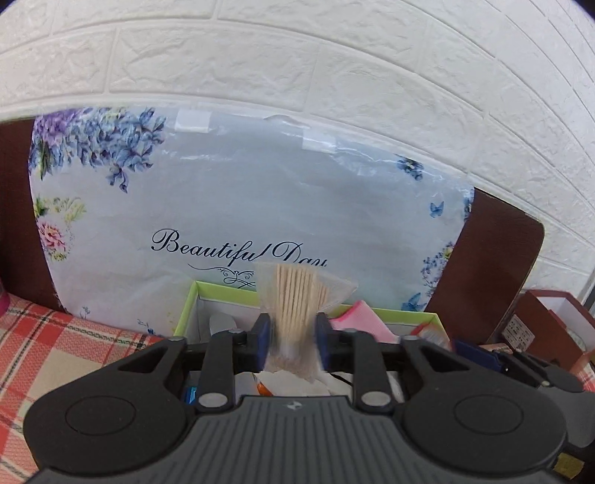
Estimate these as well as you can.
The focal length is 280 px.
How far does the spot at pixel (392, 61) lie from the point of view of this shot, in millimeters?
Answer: 202 millimeters
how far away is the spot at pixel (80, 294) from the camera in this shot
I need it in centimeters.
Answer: 26.2 centimeters
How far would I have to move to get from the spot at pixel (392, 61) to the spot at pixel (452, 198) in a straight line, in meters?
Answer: 0.152 meters
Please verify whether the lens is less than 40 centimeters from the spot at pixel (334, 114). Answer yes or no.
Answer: Yes
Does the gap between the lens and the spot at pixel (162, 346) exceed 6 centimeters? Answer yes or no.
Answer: Yes
